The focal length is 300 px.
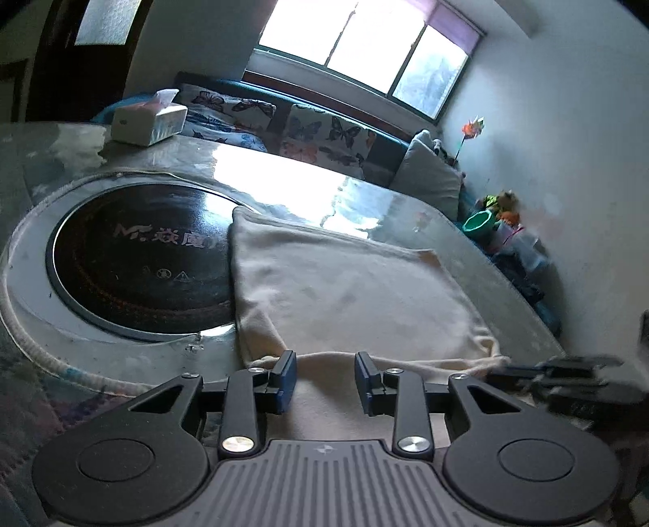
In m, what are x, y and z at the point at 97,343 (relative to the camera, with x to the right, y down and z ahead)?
(-0.139, 0.036, 0.140)

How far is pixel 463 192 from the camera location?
233.7 centimetres

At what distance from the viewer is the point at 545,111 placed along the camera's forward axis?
164.5 centimetres

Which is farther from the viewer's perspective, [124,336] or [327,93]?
[327,93]

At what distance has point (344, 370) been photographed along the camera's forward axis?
168 mm

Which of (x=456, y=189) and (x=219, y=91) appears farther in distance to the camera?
(x=456, y=189)

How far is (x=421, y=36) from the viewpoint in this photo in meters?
2.121

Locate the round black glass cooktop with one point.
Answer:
(134, 260)

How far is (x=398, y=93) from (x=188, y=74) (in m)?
2.070

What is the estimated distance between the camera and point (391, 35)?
82.18 inches

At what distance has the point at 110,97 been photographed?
131.0cm

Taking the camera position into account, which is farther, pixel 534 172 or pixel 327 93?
pixel 327 93

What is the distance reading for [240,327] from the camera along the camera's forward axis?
0.190m

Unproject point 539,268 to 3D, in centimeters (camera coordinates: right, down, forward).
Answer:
(137.7, -10.6, 159.2)

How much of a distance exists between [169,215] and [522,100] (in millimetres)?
2878

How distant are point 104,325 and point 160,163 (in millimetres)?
288

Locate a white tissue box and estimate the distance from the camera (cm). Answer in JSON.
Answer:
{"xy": [148, 124], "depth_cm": 34.5}

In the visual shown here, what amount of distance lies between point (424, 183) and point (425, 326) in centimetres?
208.6

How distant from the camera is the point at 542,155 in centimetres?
173.9
